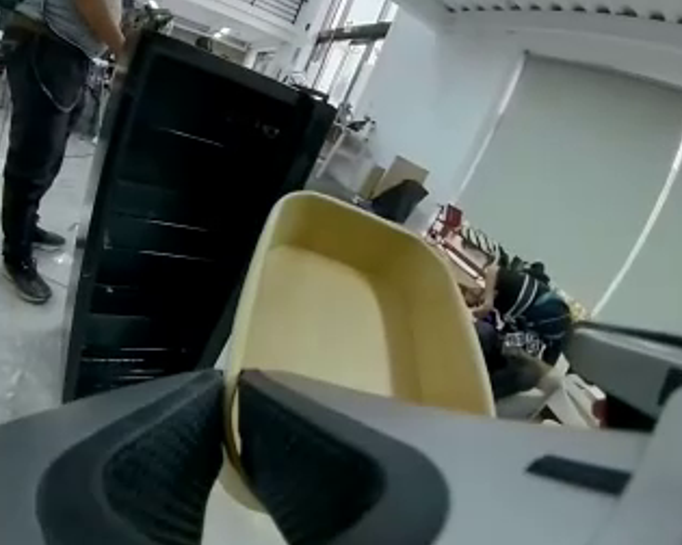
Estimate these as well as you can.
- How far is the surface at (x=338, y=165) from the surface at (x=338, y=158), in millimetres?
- approximately 99 mm
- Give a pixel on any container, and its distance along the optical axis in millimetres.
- (x=366, y=312), 201 mm
